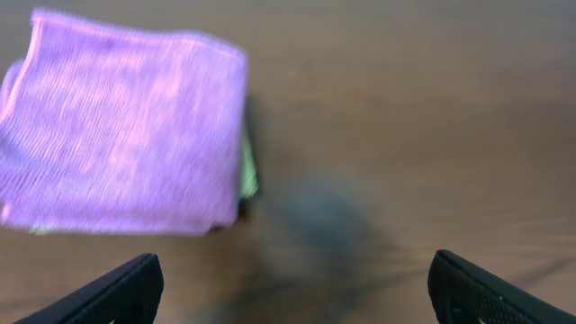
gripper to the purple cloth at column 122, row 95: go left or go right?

Left

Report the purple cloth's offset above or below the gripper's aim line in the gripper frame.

2.6 centimetres up

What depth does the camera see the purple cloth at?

19.8 centimetres

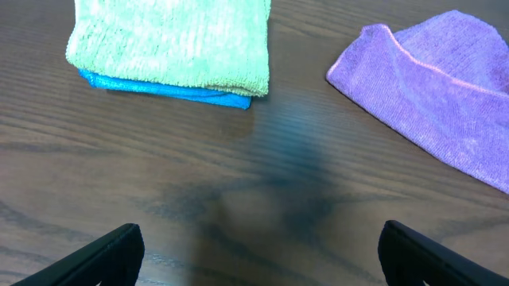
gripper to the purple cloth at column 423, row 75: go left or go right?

Right

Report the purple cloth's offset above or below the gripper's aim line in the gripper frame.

1.8 centimetres up

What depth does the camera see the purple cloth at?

27.0 centimetres

